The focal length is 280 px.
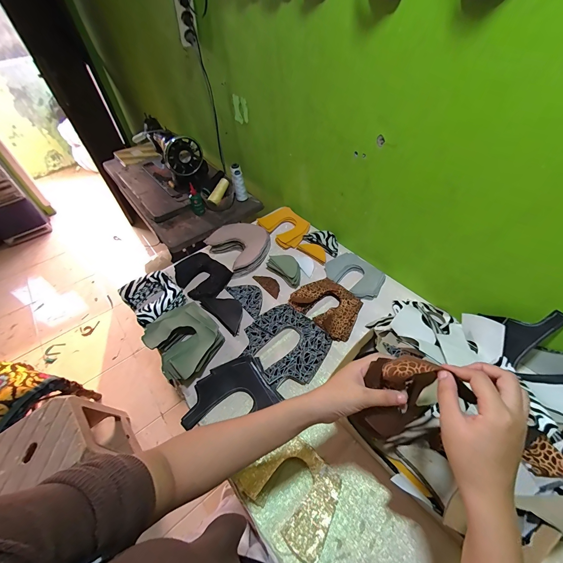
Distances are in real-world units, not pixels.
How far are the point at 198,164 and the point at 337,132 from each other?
572 millimetres

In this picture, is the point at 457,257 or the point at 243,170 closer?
the point at 457,257

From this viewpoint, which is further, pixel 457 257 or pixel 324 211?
pixel 324 211

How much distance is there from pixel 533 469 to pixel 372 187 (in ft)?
1.916

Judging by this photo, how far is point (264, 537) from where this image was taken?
0.442m

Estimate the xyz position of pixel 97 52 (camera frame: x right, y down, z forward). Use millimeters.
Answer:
(-1130, -1406, 1698)

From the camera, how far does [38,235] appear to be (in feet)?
7.290

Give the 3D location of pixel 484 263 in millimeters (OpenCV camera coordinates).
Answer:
(406, -35, 553)

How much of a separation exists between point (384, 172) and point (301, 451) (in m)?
0.603

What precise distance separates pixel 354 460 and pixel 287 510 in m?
0.143

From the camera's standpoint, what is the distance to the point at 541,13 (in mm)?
333

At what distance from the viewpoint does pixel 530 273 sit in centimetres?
49.6

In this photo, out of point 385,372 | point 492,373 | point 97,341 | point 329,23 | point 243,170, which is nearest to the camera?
point 492,373

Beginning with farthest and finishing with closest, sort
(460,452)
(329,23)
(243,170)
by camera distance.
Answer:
1. (243,170)
2. (329,23)
3. (460,452)

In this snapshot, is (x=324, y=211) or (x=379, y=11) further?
(x=324, y=211)

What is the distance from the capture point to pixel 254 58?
784 mm

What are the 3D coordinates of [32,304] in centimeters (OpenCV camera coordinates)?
(-156.9, 14.8, 174.4)

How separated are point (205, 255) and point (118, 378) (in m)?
0.992

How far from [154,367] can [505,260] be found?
153.6 centimetres

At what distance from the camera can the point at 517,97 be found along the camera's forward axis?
39.2 cm

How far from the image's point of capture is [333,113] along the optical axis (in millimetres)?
657

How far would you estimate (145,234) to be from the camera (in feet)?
7.110

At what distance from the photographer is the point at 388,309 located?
702 mm
